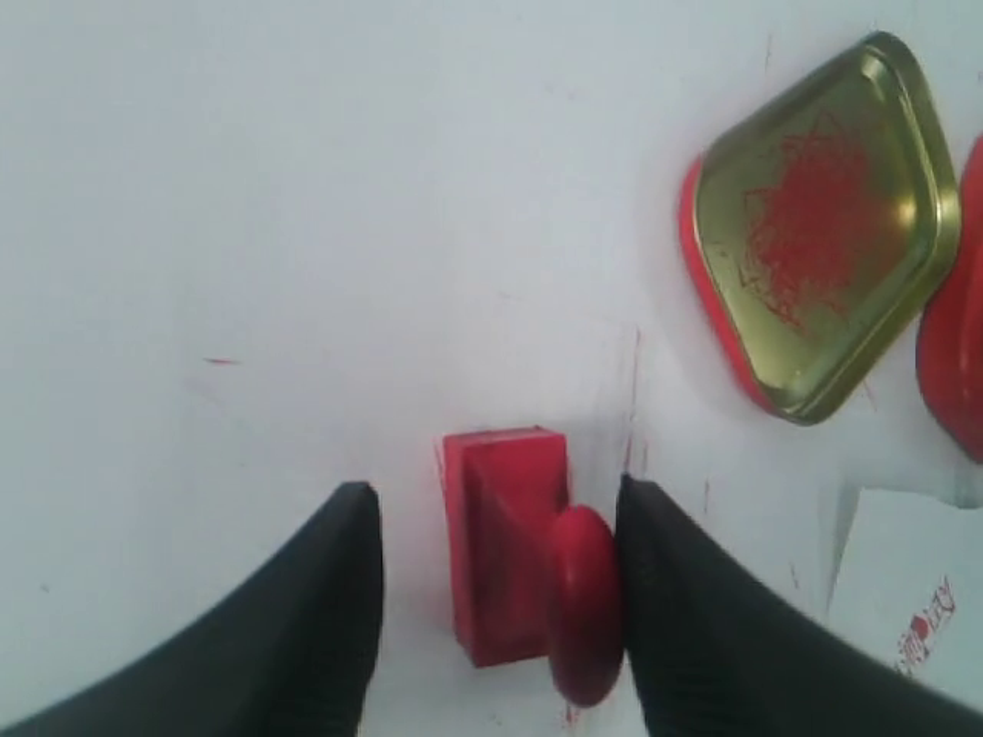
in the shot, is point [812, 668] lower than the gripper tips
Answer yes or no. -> yes
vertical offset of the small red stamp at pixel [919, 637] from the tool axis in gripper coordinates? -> 11.2 centimeters down
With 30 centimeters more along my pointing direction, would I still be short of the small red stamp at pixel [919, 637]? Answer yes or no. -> no
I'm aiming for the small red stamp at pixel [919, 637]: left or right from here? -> right
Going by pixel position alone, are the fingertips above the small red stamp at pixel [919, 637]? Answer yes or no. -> yes
